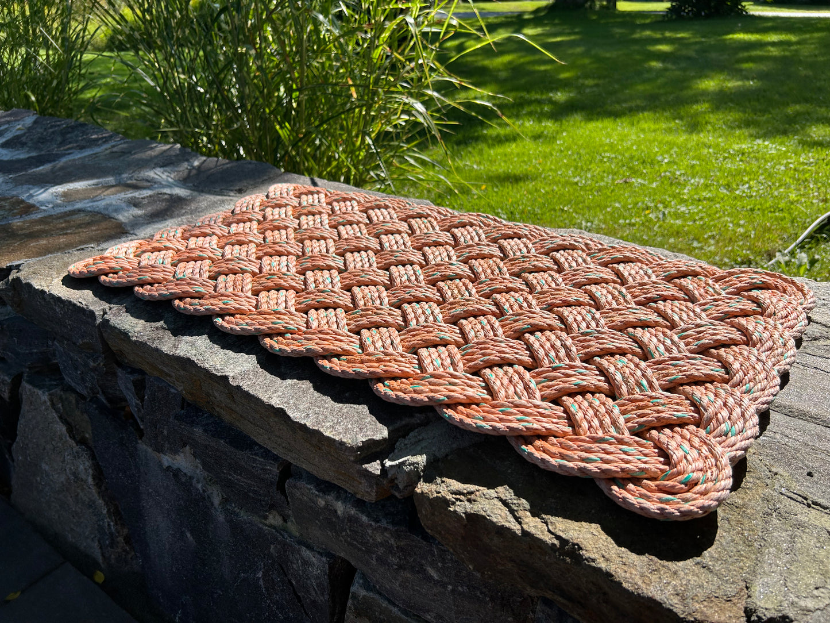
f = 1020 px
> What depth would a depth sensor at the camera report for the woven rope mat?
About 82.1 cm
